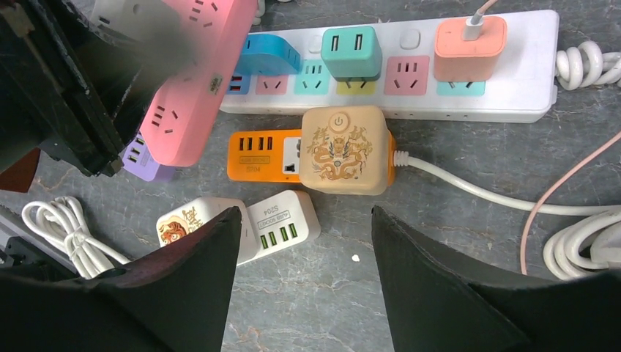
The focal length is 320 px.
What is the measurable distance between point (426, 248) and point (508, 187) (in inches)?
7.97

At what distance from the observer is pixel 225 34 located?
23.1 cm

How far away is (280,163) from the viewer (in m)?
0.293

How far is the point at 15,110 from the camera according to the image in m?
0.125

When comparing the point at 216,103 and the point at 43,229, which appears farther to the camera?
the point at 43,229

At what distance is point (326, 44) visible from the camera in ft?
0.786

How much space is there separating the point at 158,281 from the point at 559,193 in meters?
0.283

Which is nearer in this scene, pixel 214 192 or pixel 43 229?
pixel 214 192

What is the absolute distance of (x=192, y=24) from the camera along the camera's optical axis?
22.7 cm

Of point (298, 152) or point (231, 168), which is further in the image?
point (231, 168)

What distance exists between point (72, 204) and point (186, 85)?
0.304 metres

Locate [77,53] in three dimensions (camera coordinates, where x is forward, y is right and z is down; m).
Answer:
(0.141, -0.104, -0.055)

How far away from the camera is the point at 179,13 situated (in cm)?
22.4

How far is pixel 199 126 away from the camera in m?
0.246

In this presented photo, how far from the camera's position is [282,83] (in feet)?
0.990

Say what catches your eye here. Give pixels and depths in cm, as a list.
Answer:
- orange strip [256,154]: 30.3 cm
- purple strip [142,165]: 35.5 cm
- beige cube [343,150]: 21.0 cm
- white USB charger [281,218]: 28.8 cm

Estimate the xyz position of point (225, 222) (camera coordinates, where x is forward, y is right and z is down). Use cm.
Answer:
(12.0, -3.1, 1.7)

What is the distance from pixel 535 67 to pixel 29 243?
0.646 m
